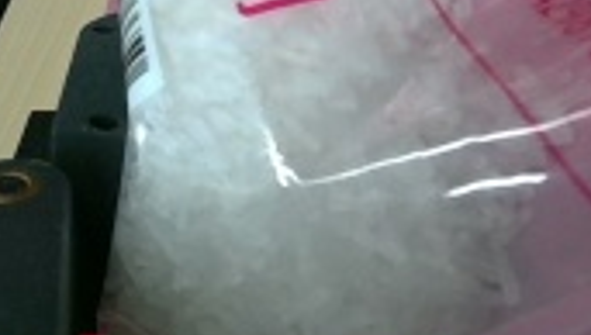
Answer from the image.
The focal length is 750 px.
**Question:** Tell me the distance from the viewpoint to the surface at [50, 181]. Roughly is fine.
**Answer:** about 3 inches

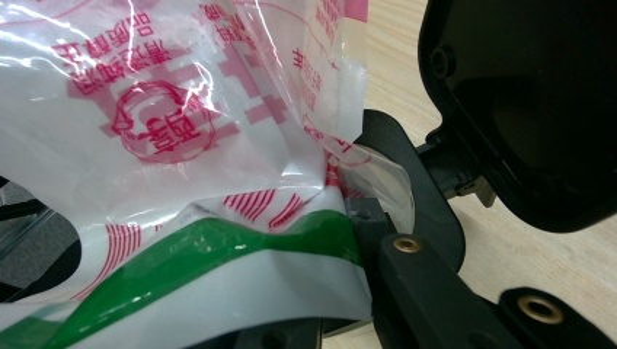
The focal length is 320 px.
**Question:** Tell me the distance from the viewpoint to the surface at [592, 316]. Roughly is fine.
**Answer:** about 6 inches

